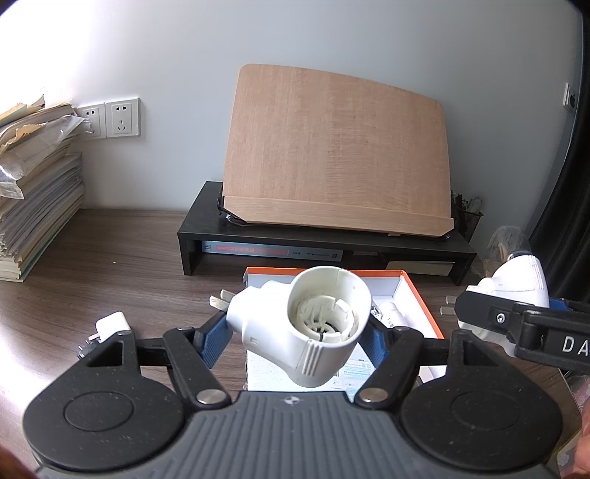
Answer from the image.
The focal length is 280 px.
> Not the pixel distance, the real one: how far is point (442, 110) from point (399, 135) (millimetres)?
Approx. 134 millimetres
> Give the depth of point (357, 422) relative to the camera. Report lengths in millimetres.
Approx. 52 millimetres
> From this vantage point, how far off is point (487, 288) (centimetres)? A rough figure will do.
Approx. 14 centimetres
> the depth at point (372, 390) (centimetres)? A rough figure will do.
Approx. 6 centimetres
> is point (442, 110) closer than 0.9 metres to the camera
Yes
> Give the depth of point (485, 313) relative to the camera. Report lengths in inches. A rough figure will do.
Approx. 5 inches
